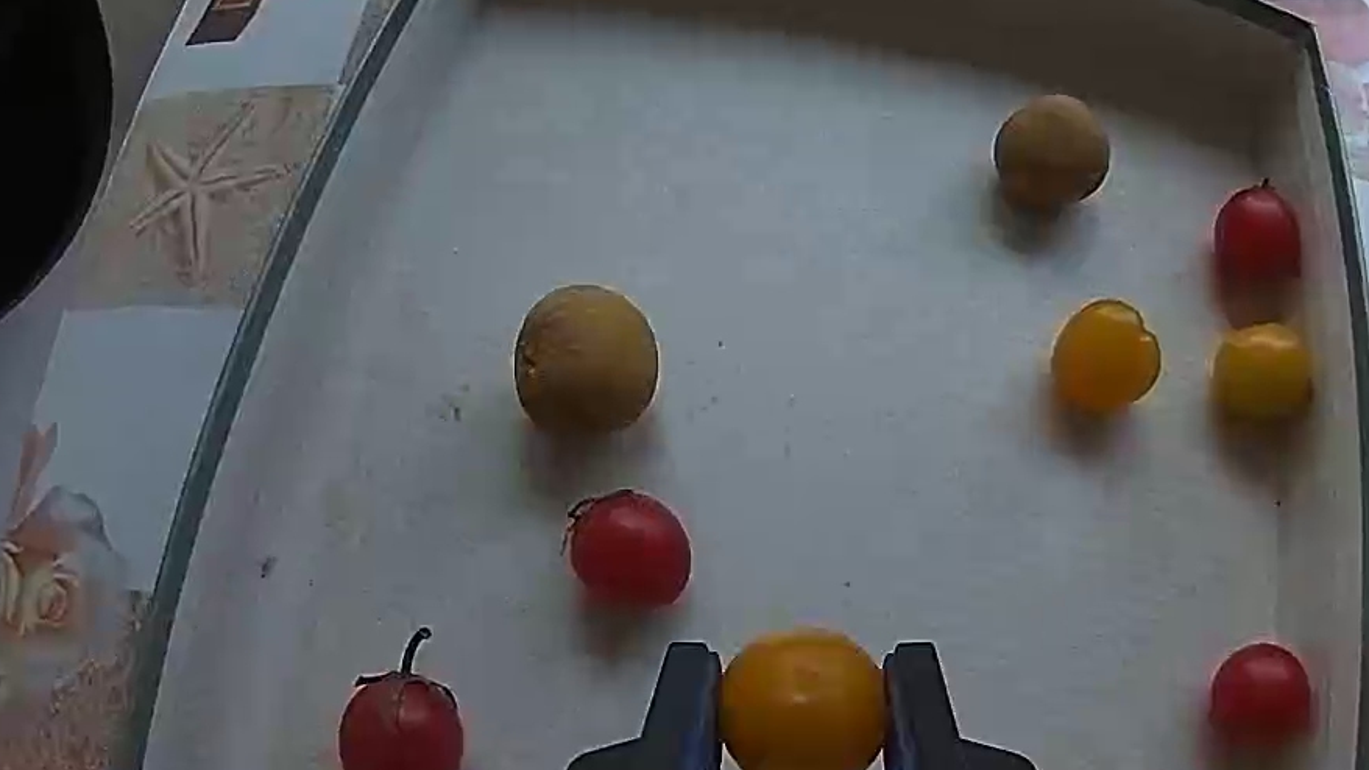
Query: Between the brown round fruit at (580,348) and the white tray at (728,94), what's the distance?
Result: about 84 mm
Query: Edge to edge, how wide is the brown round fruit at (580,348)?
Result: about 25 mm
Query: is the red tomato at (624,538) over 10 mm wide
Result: yes
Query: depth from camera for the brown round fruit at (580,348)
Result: about 160 mm
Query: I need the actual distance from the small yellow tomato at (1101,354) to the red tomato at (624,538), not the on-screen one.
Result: about 96 mm
